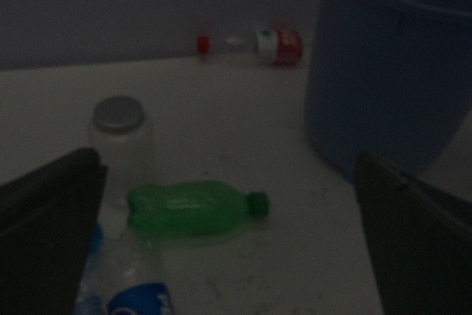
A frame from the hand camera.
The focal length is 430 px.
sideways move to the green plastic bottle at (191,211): 2.0 inches left
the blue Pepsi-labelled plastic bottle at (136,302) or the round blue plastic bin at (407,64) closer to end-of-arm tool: the blue Pepsi-labelled plastic bottle
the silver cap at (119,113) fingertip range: 13.1 inches
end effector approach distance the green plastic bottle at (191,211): 5.0 inches
